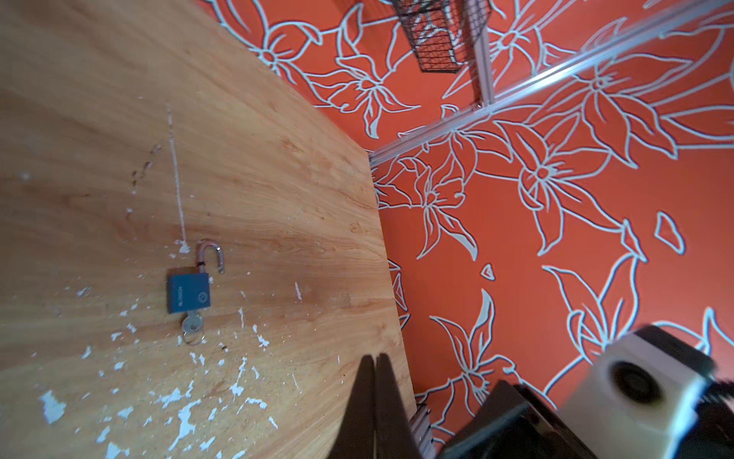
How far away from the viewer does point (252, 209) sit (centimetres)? 38
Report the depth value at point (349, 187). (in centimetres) 67
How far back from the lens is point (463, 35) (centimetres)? 55
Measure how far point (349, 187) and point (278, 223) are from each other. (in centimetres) 28
